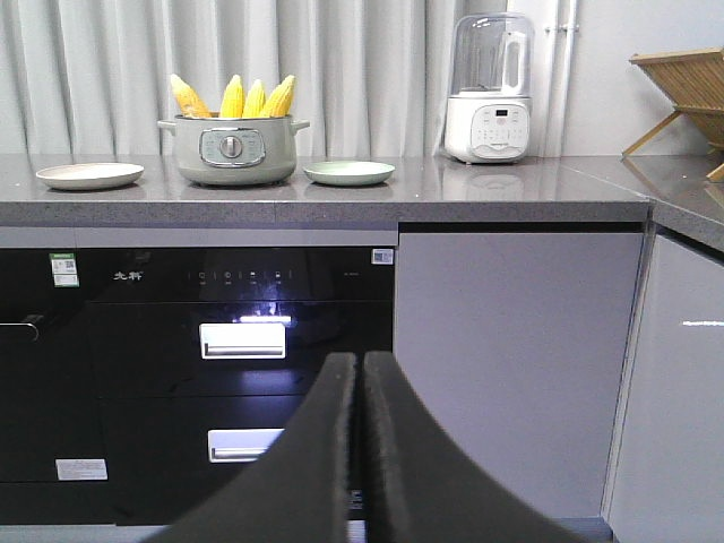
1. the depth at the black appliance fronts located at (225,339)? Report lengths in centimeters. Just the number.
108.8
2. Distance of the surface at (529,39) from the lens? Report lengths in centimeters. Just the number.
137.1
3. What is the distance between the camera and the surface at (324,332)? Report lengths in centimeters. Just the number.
109.1
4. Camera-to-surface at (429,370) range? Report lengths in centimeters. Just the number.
111.9
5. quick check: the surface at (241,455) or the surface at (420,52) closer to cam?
surface at (241,455)
